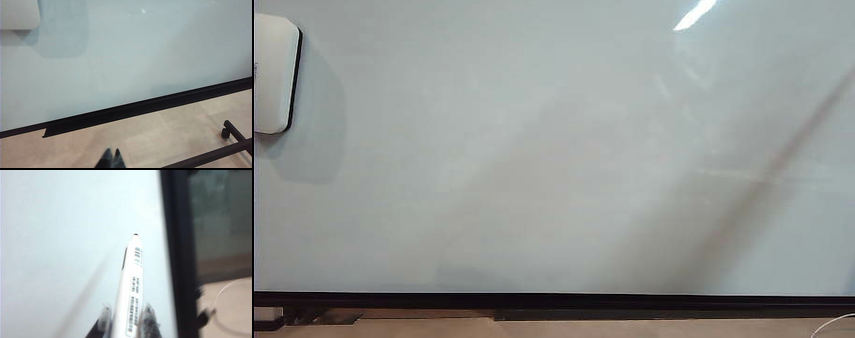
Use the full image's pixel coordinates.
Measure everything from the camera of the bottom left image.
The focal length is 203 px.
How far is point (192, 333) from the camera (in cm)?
30.5
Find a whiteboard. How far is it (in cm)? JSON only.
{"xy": [68, 215], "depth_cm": 26.8}
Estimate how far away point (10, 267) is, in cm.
27.1
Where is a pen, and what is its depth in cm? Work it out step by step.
Position in the image: (130, 287)
Edge pixels: (118, 286), (142, 290)
Size in pixels = sqrt((142 - 118)^2 + (290 - 286)^2) = 24 px
Actual size: about 1.3 cm
Depth = focal length * actual size / size in pixels = 203 * 1.3 / 24 = 11.0 cm
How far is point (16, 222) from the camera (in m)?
0.262
